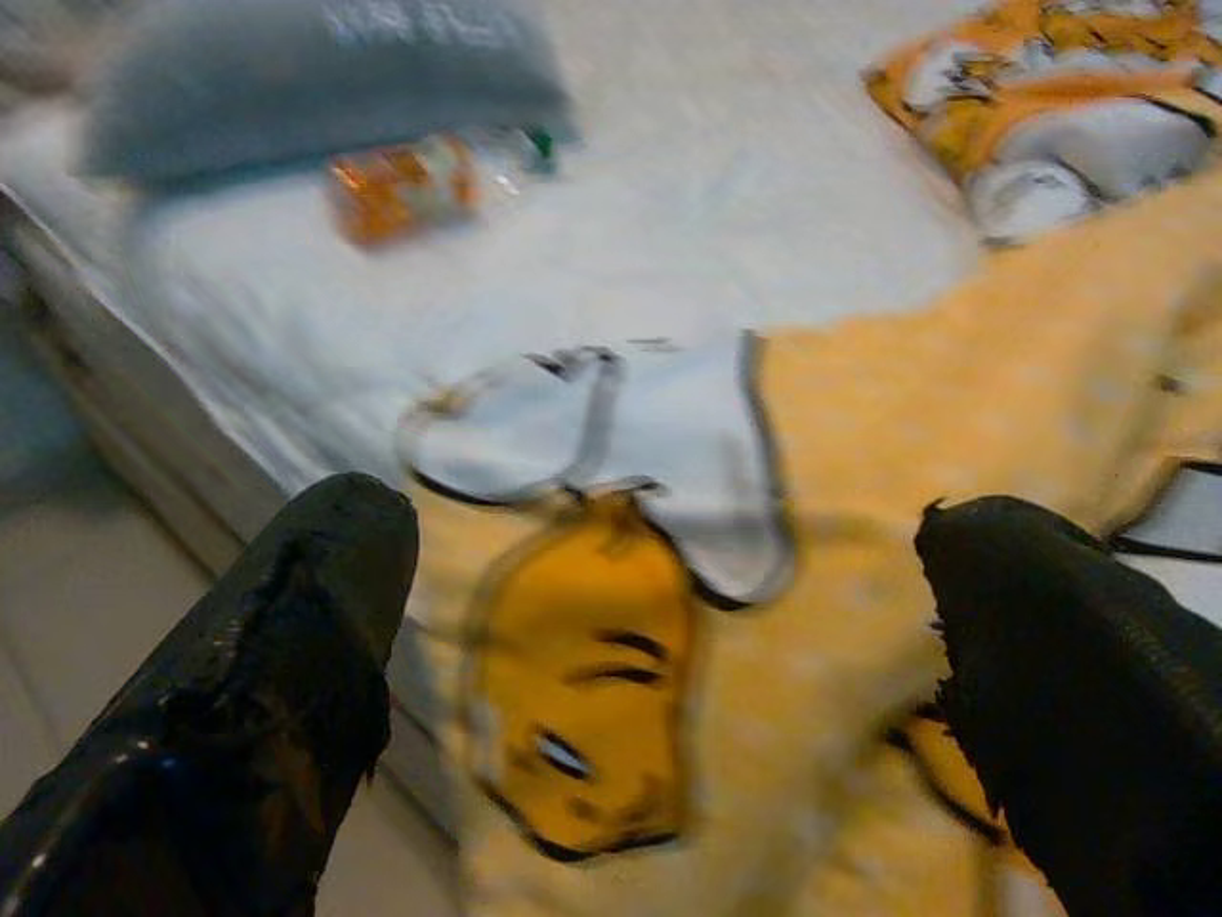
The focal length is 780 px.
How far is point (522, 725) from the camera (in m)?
0.30
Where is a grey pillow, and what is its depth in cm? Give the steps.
Position in the image: (214, 86)
Endpoints: (94, 91), (564, 91)
Size in pixels = 564 - 94 = 470 px
Physical size ~ 36.8 cm
Depth = focal length * physical size / size in pixels = 780 * 36.8 / 470 = 61.1 cm
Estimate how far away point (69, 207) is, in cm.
77.3
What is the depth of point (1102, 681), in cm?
6.9
